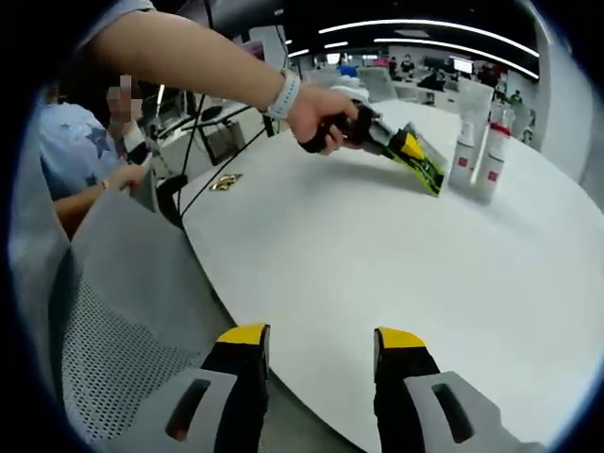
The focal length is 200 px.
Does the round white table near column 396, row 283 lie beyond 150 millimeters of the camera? Yes.
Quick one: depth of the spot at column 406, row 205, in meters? 0.257 meters.
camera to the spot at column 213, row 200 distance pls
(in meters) 0.349 meters.
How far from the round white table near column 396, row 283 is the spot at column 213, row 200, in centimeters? 34.5 centimeters.
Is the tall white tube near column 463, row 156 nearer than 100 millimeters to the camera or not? No.
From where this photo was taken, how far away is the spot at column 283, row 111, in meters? 0.206 meters.
